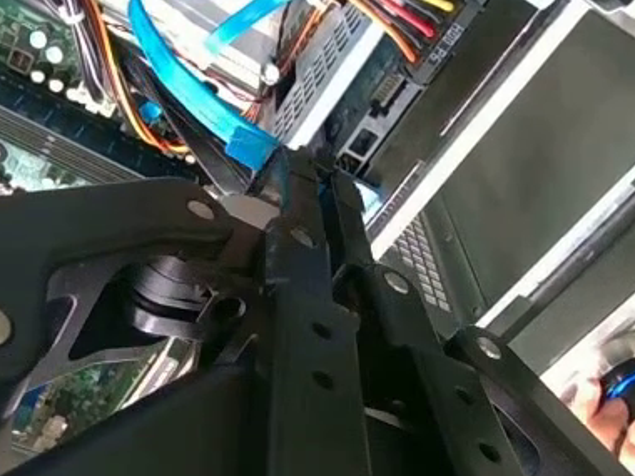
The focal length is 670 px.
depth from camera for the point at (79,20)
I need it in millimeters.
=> Somewhere near 242 millimeters.
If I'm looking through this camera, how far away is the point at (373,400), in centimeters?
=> Depth: 10.8 centimeters.
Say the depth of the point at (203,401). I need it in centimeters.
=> 7.8 centimeters, roughly.
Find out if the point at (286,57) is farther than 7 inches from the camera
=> Yes.
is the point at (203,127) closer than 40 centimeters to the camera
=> Yes.
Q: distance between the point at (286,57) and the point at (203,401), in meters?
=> approx 0.198 meters
